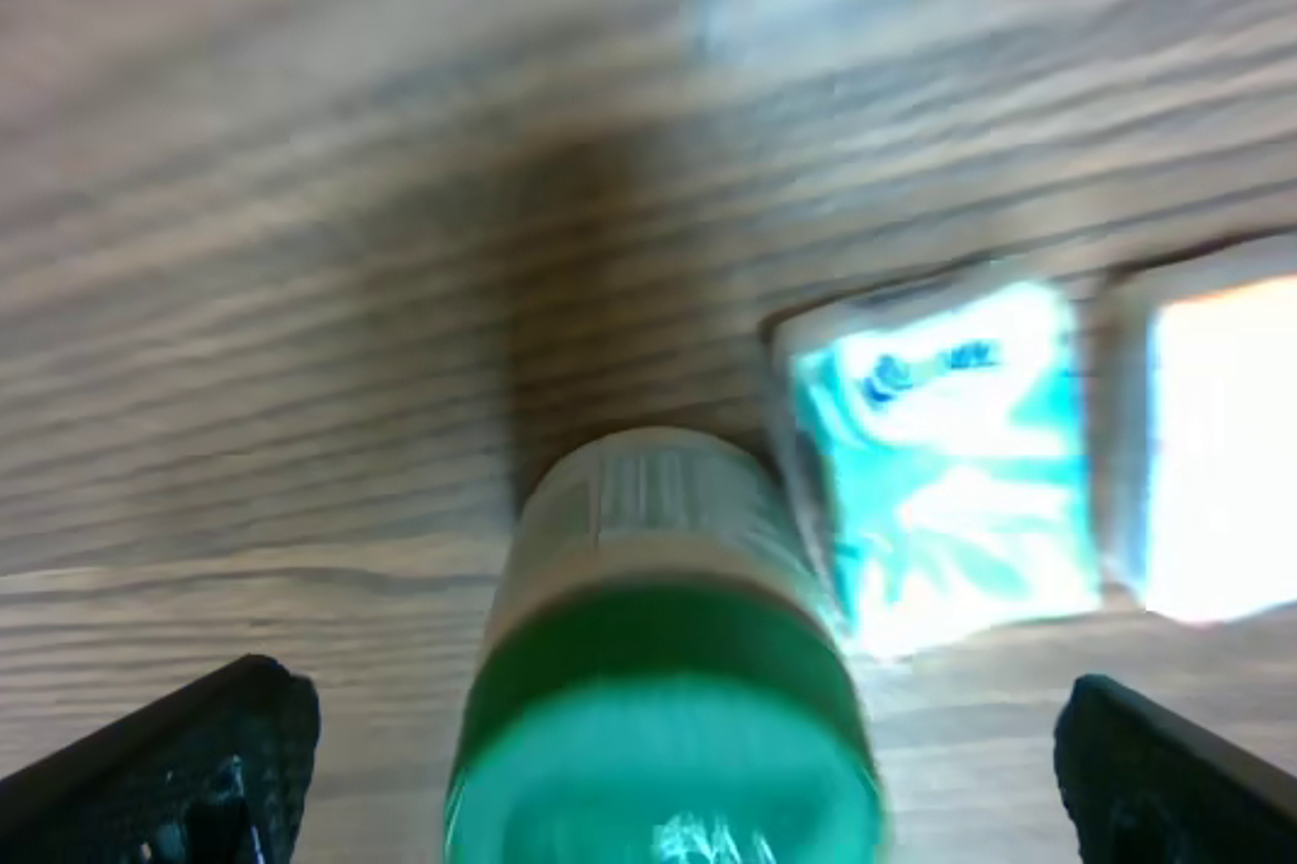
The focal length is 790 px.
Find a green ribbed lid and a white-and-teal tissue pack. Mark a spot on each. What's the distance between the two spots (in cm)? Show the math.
Green ribbed lid: at (665, 743), depth ≈ 10.8 cm
White-and-teal tissue pack: at (930, 412), depth ≈ 15.0 cm
Offset across the image ≈ 6.8 cm
Depth offset = 15.0 - 10.8 = 4.2 cm
Total distance = √(offset across the image² + depth offset²) = √(6.8² + 4.2²) = 8.0 cm
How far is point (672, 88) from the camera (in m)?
0.15
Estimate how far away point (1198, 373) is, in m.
0.15
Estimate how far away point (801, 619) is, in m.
0.13
